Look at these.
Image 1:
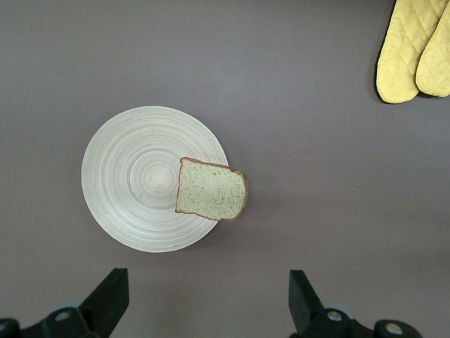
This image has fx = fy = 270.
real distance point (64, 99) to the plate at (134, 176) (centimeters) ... 21.2
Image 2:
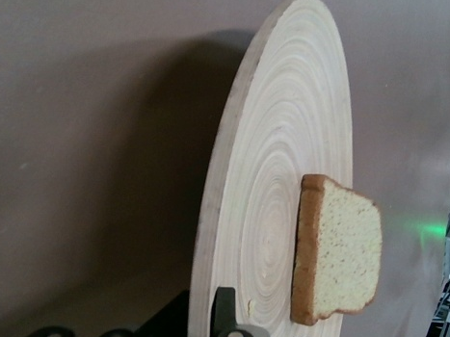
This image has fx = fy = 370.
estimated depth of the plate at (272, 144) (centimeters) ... 20.5
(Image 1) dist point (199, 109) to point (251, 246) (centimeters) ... 31.8
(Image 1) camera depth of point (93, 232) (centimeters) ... 60.4
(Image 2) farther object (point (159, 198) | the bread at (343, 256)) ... bread at (343, 256)
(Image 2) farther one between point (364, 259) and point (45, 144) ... point (364, 259)
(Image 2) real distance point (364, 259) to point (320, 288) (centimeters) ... 6.0
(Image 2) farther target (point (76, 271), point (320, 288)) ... point (320, 288)
